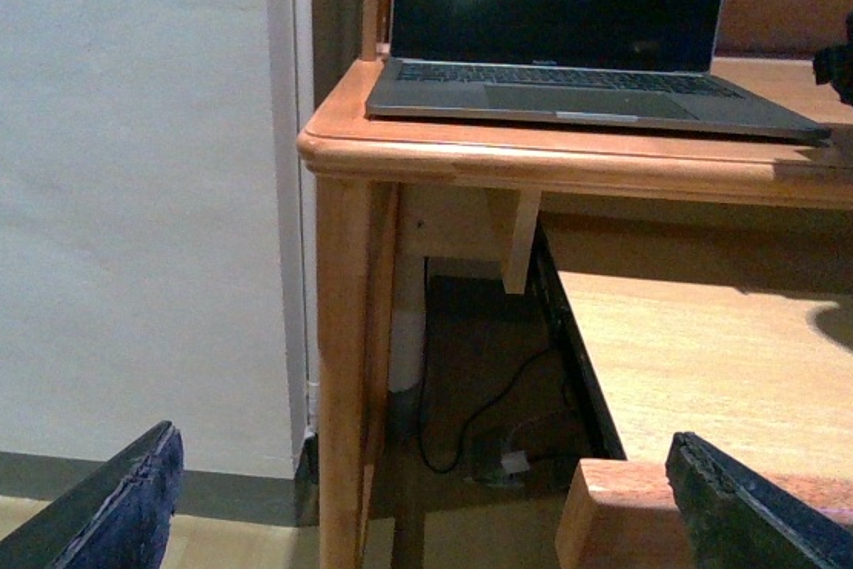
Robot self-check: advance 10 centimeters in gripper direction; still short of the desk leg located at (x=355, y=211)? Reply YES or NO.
YES
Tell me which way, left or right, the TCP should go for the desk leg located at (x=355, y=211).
I'd say left.
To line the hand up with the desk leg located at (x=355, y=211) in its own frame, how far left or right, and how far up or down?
Move the gripper 1.7 centimeters left and 6.8 centimeters down.
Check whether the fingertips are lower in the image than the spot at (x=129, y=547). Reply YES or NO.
NO.
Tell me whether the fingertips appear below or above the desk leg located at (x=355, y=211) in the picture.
The fingertips appear below the desk leg located at (x=355, y=211) in the picture.
